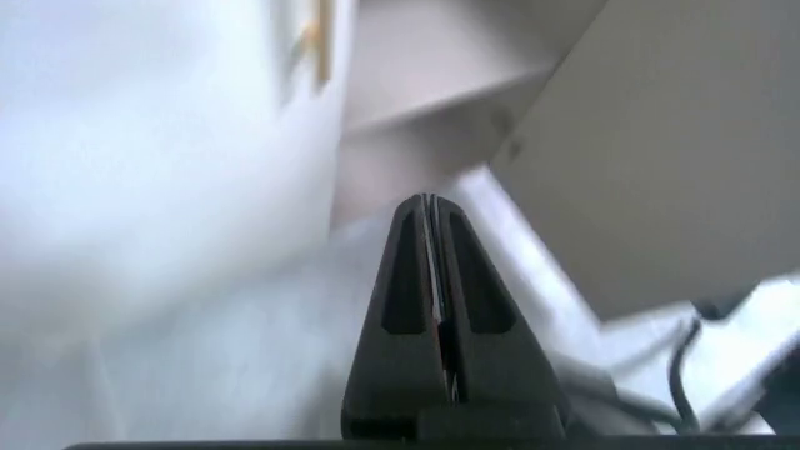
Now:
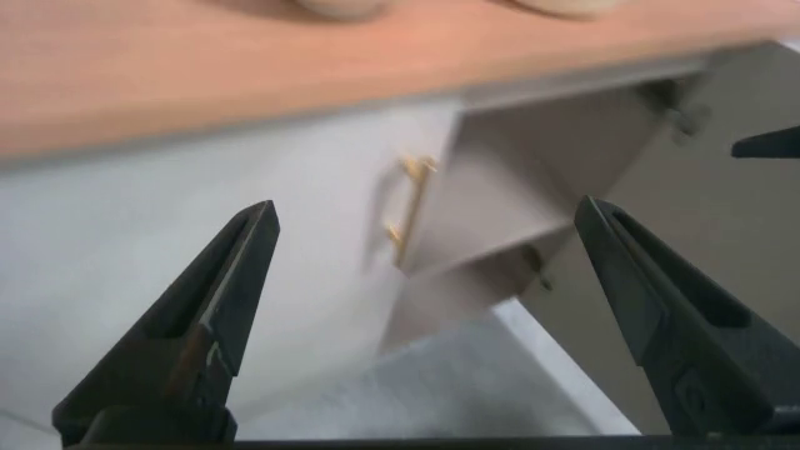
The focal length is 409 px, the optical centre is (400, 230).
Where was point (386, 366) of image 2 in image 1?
[342, 241]
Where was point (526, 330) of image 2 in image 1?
[493, 204]
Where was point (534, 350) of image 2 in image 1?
[500, 224]
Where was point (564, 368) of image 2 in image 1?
[529, 241]
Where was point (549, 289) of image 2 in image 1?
[516, 154]
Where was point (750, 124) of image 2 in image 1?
out of view
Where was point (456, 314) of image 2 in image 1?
[417, 183]
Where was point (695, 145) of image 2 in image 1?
out of view
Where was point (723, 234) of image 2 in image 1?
[728, 62]
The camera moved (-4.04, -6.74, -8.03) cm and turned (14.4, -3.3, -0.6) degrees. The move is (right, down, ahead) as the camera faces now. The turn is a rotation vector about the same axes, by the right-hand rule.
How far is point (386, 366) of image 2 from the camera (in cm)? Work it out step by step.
Same point in image 1: (342, 241)
Lens distortion: small
Corrected for the turn = (342, 241) rotated by (-14.4, 3.3, 0.6) degrees = (364, 346)
Shift in x = 364 - 386 = -22 px
Pixels from centre = 364 - 400 = -36 px
Depth = (focal length * move right - pixels from centre * move ahead) / shift = (409 * (-4.04) - (-36) * (-8.03)) / (-22) = (-1652.36 - 289.08) / (-22) = -1941.44 / (-22) = 88.2 cm
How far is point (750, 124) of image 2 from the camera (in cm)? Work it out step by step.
Same point in image 1: out of view, so can't triangulate
Depth by eye ~ 43.4 cm
